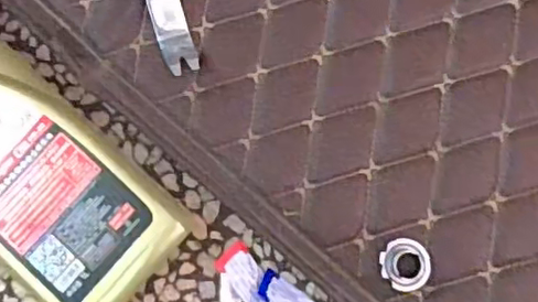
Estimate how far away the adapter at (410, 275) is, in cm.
43.8
